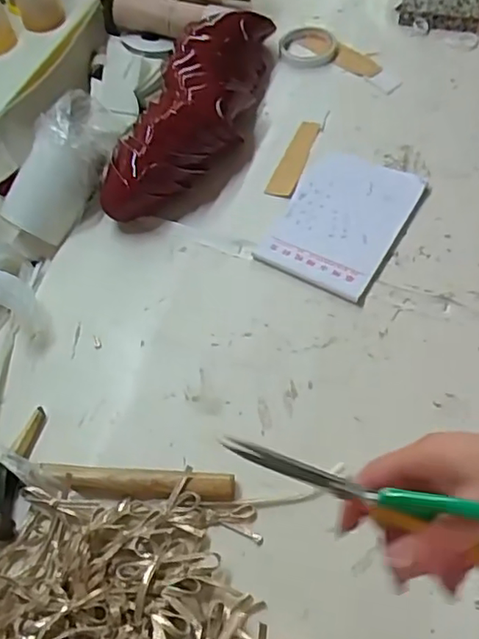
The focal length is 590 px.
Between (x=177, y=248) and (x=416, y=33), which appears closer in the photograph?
(x=177, y=248)

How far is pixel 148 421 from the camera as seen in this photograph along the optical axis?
25.26 inches

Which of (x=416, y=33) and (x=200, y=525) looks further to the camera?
(x=416, y=33)

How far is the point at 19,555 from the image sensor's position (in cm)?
56.1

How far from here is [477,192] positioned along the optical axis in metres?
0.792

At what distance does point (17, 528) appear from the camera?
57.8cm

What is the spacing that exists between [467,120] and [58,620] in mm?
827

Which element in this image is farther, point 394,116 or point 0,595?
point 394,116

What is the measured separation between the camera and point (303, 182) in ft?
2.692

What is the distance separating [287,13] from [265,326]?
0.884 m

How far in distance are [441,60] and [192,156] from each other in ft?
1.532

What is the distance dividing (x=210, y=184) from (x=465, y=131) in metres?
0.375

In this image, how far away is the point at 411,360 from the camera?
65.8cm

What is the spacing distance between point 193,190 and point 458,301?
1.189 ft

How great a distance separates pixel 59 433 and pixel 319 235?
39.8 cm

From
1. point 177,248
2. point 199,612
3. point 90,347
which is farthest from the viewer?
point 177,248

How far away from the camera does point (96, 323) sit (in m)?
0.711

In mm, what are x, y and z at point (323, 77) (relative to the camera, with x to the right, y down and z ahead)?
(136, -392, 972)

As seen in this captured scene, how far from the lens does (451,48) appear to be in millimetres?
974

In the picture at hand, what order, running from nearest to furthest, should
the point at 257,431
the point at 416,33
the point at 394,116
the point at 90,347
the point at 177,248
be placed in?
1. the point at 257,431
2. the point at 90,347
3. the point at 177,248
4. the point at 394,116
5. the point at 416,33

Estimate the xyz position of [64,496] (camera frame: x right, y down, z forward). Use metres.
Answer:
(-0.174, 0.176, 0.577)

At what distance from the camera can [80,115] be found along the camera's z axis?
0.838m

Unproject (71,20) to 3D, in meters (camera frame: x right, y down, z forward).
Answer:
(-0.301, -0.536, 1.062)
